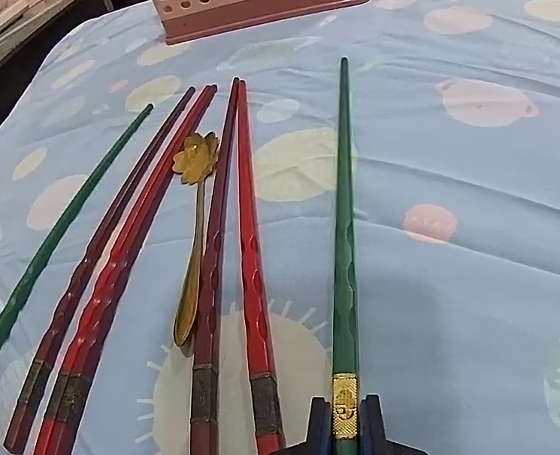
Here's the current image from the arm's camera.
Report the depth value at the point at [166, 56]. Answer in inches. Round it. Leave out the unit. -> 15
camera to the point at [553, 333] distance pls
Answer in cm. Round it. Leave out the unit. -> 12
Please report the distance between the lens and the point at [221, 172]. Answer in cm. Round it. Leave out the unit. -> 22
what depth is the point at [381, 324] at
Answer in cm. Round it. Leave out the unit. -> 14
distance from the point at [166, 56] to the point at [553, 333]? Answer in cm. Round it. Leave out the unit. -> 36
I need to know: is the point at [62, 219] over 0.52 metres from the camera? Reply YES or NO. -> NO
